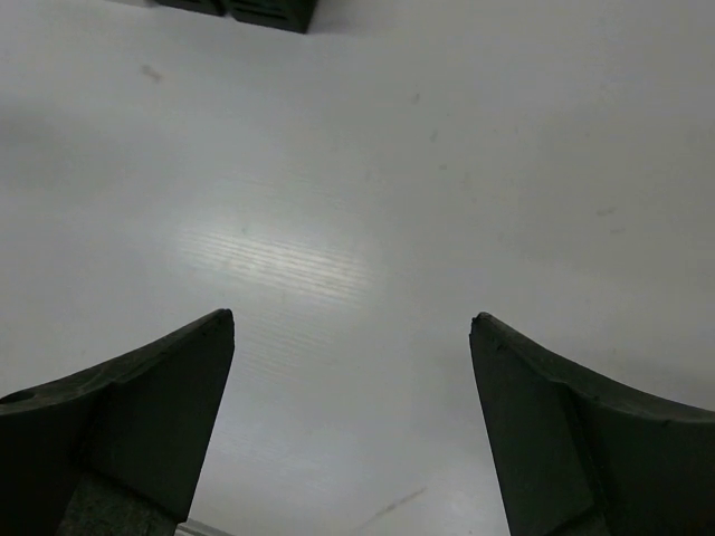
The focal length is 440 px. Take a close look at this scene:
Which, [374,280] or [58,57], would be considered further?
[58,57]

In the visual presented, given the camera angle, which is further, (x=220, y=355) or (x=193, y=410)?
(x=220, y=355)

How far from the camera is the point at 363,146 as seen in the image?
14.91 inches

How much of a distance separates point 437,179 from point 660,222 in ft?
0.570

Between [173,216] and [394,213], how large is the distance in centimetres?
20.6

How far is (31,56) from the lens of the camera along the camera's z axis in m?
0.451

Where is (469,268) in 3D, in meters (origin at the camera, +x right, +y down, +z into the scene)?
(0.082, 0.003, 0.353)

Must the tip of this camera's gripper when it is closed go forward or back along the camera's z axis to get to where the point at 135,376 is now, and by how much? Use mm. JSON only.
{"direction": "back", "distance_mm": 61}

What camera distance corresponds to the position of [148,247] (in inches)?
15.99

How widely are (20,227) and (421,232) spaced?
39.8 cm

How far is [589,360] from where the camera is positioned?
331 mm

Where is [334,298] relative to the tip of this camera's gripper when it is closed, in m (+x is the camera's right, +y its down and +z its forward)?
(-0.022, 0.009, 0.221)

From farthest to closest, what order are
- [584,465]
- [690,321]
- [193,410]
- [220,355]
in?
[690,321]
[220,355]
[193,410]
[584,465]

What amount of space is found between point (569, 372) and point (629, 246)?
0.956 ft

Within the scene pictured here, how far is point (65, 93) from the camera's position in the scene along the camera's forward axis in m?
0.440

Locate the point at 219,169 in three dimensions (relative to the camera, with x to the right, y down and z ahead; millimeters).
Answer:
(-136, -88, 401)

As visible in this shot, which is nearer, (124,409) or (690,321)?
(124,409)

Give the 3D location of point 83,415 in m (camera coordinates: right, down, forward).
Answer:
(-0.047, 0.025, 0.072)

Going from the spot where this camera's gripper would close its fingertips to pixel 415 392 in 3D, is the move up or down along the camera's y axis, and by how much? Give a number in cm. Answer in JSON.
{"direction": "down", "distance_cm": 8.3}

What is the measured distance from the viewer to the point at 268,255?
1.262 ft

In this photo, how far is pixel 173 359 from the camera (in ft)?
0.344

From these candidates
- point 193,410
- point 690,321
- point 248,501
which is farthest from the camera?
point 248,501

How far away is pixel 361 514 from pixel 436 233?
234 mm

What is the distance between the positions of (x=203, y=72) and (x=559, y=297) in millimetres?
377

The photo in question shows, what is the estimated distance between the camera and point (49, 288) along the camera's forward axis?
42.1 centimetres

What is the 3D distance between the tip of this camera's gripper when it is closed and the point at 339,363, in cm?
22.5

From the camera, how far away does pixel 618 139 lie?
13.48 inches
